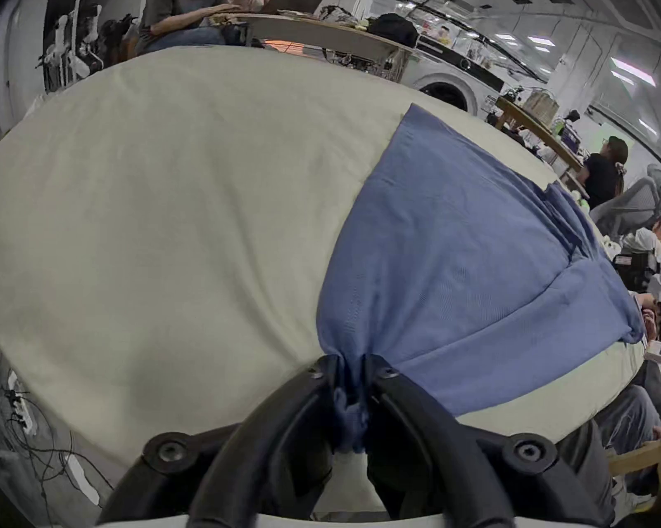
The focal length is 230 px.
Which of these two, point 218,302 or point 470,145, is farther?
point 470,145

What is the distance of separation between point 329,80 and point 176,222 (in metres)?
0.455

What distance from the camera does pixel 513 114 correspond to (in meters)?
0.943

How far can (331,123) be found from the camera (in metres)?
0.233

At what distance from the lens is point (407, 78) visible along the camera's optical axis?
38.08 inches

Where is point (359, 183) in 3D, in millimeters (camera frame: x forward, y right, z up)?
(185, 23, 66)

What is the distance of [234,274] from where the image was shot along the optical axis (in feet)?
0.365

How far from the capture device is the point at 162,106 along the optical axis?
18.8cm

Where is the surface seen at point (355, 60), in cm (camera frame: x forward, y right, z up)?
(106.4, 12.6, 123.5)

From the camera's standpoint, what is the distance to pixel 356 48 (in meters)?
0.823

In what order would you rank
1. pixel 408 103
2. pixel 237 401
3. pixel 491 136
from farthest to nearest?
1. pixel 491 136
2. pixel 408 103
3. pixel 237 401

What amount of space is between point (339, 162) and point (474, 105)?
1.427 meters

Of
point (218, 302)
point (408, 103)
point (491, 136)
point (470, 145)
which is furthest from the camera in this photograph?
point (491, 136)

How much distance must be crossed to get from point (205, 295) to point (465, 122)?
0.786 metres

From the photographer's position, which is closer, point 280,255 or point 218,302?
point 218,302

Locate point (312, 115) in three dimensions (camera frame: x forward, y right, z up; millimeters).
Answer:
(237, -24, 172)

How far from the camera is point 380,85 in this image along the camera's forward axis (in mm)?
536

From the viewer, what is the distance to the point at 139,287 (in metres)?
0.093

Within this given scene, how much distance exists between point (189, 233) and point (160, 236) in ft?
0.059

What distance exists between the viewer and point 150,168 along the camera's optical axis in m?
0.132

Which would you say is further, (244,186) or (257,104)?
(257,104)

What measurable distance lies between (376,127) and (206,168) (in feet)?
0.698
